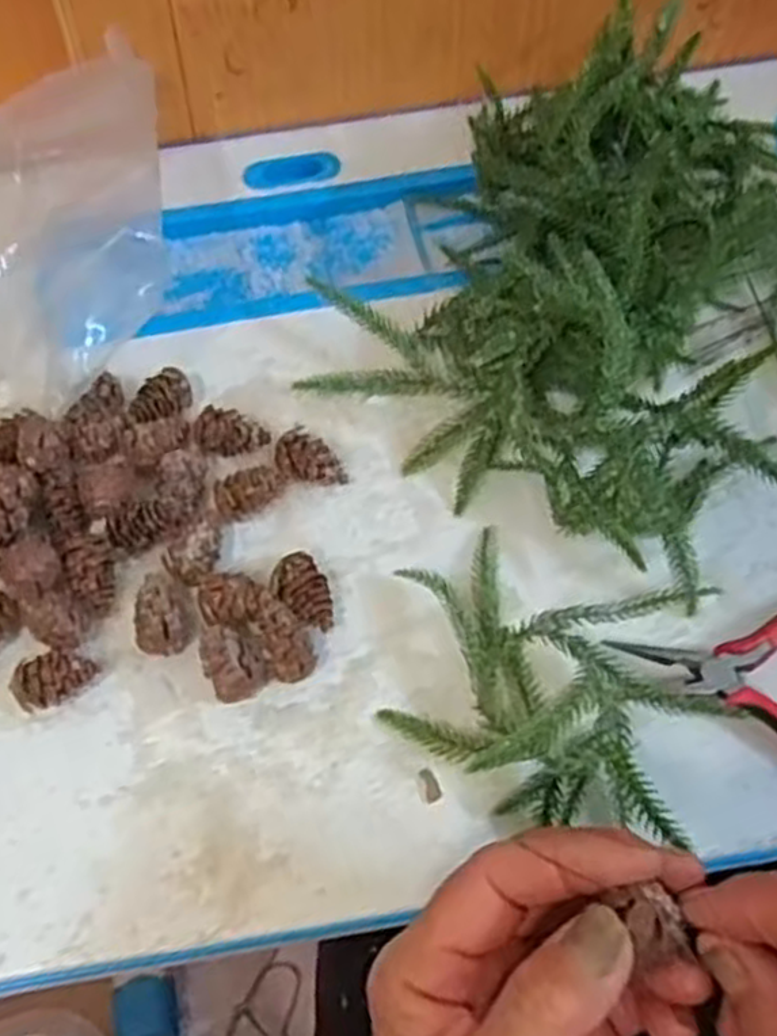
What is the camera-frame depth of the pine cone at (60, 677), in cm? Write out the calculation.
Edge pixels: (14, 698), (97, 662)
Real span parallel to the image plane ≈ 3.8 cm
Span in pixels = √((97 − 14)² + (698 − 662)²) = 90 px
Focal length ≈ 960 px
Distance from the camera = focal length × real span / span in pixels = 960 × 3.8 / 90 = 40.5 cm
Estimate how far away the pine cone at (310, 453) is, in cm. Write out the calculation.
Edge pixels: (287, 431), (340, 484)
Real span parallel to the image plane ≈ 3.6 cm
Span in pixels = √((340 − 287)² + (484 − 431)²) = 75 px
Distance from the camera = focal length × real span / span in pixels = 960 × 3.6 / 75 = 46.1 cm
